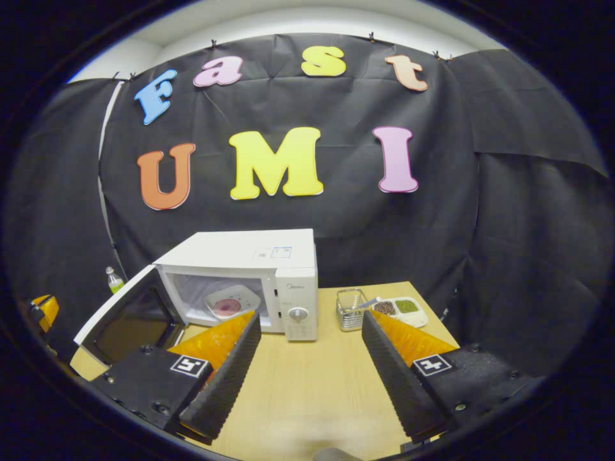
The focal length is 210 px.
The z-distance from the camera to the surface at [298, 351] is 43.7 centimetres.
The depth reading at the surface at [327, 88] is 64.0 centimetres.
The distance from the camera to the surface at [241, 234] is 68.2 centimetres.
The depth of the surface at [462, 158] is 67.2 centimetres.
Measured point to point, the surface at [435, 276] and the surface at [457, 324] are 43.1 centimetres apart.
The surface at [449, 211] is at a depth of 75.0 centimetres.
